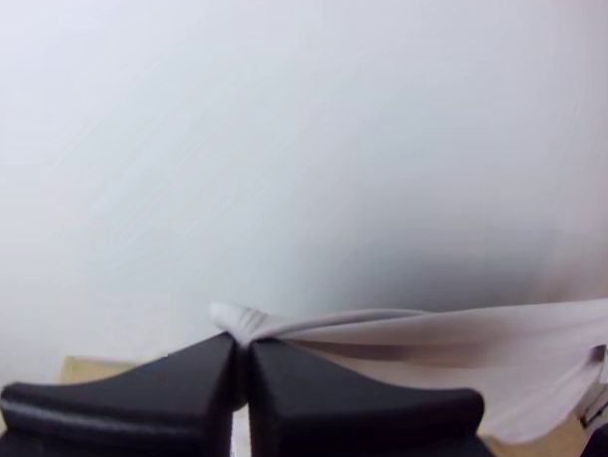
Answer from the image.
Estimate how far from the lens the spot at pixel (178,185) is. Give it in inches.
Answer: ~16.4 inches
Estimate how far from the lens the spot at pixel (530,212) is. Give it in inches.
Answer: ~21.8 inches
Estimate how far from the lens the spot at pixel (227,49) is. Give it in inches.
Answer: ~13.9 inches
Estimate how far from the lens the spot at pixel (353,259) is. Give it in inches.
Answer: ~20.6 inches
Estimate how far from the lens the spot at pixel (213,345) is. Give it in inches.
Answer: ~3.2 inches
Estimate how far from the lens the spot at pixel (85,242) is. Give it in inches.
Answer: ~16.8 inches
